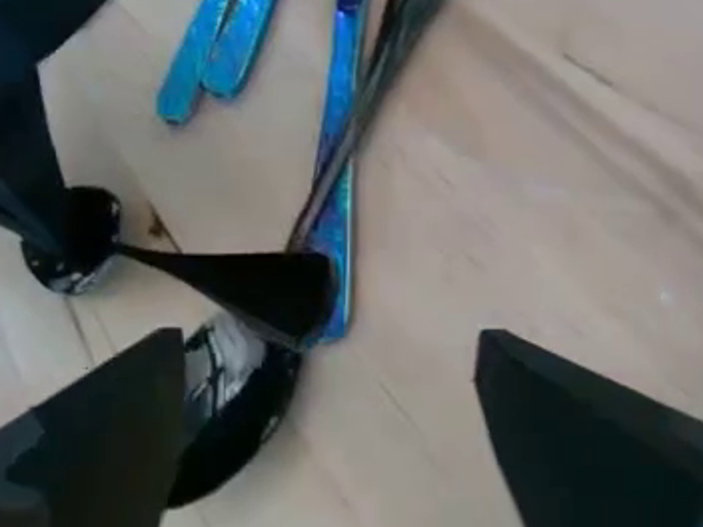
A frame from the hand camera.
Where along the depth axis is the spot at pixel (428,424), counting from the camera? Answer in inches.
7.3in

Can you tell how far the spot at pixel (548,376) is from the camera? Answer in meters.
0.090m

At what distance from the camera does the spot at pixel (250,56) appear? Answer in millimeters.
238mm

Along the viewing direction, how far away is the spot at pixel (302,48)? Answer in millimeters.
233mm

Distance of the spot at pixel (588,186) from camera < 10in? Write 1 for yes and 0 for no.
1

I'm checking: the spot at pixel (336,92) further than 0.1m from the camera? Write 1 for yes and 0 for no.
1

